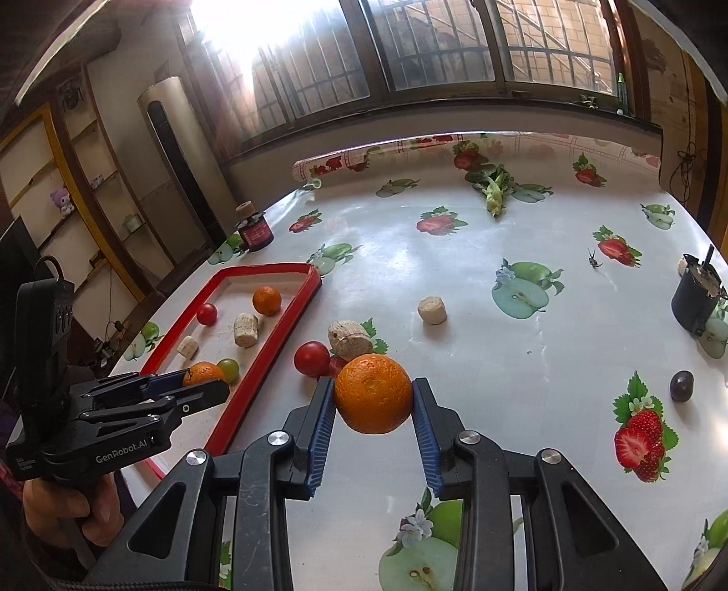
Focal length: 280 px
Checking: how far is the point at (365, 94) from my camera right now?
I'd estimate 125.3 cm.
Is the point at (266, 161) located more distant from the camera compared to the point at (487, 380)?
Yep
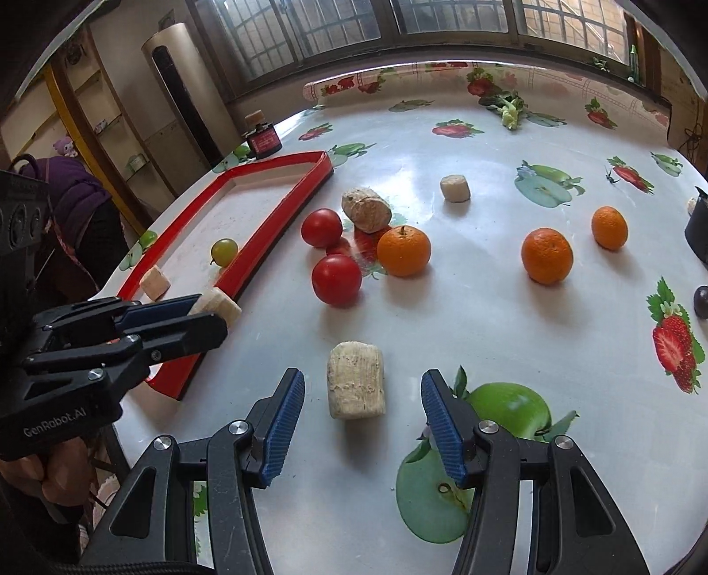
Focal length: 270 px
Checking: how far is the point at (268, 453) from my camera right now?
I'd estimate 7.0 cm.
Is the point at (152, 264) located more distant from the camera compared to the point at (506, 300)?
Yep
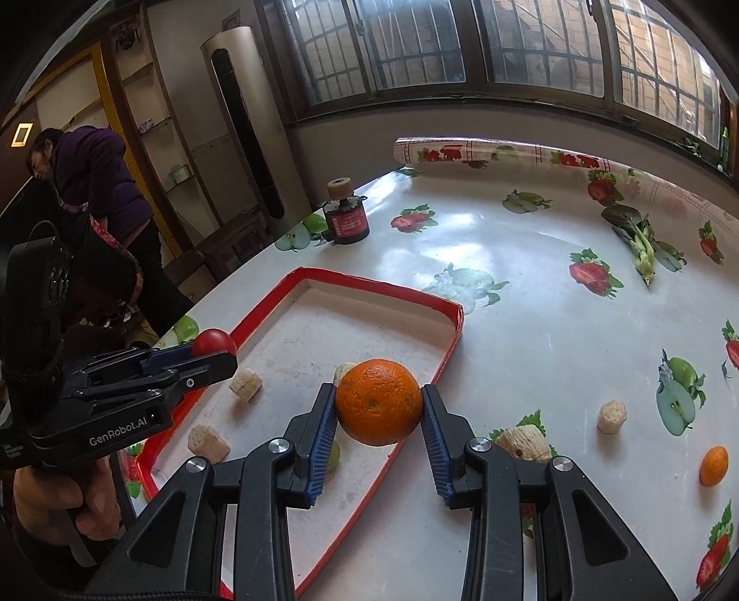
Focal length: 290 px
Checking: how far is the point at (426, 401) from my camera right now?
I'd estimate 10.6 cm.
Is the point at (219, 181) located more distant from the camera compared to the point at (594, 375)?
Yep
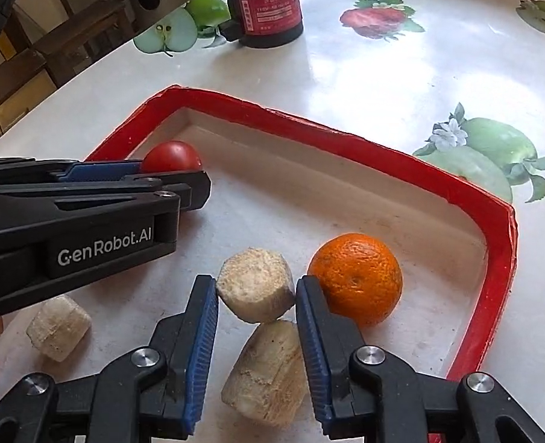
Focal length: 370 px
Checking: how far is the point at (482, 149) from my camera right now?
I'd estimate 18.5 cm.
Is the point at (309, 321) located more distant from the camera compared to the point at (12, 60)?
Nope
